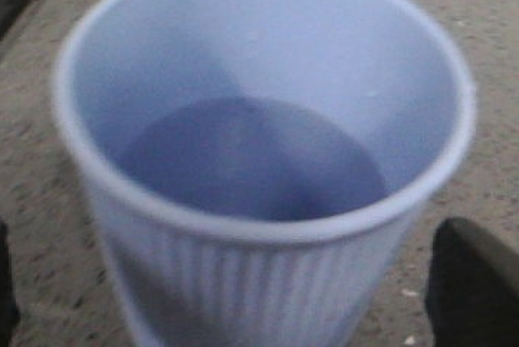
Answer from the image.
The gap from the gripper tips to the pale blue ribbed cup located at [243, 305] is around 16 millimetres.
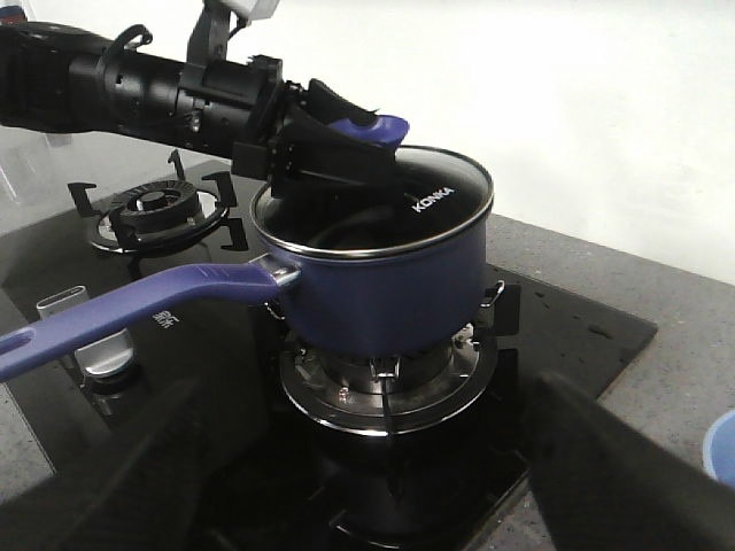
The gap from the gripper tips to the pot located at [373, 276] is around 224 millimetres.
